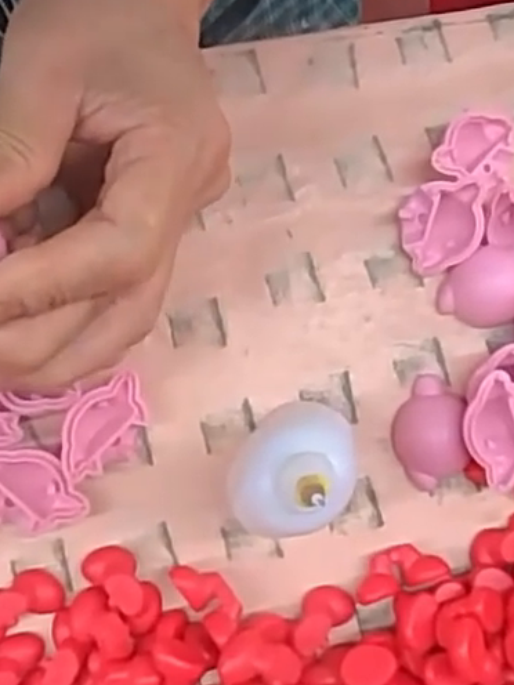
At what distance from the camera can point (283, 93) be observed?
0.319m

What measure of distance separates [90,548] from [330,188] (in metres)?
0.151

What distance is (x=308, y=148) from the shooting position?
0.315 m

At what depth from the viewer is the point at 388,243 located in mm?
315

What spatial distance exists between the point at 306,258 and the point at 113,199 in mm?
100

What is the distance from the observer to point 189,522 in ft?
1.001

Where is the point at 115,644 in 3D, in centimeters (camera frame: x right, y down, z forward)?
(-4.5, 9.5, 28.7)

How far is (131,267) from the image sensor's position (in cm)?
22.7

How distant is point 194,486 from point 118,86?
0.453ft

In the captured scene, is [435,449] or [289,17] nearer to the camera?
[435,449]

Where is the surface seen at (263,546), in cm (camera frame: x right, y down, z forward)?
(0.2, 6.9, 30.5)

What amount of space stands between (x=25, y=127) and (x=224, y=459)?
0.132 metres

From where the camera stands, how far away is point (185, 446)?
0.307 m

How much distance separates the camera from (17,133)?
236 millimetres

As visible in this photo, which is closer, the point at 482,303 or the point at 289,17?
the point at 482,303

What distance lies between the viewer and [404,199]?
0.311 metres

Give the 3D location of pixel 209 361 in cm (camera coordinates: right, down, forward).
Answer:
(-1.7, 0.6, 30.8)

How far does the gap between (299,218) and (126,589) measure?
0.139 m

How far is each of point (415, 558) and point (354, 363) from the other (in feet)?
0.224

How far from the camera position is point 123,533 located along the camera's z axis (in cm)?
30.4
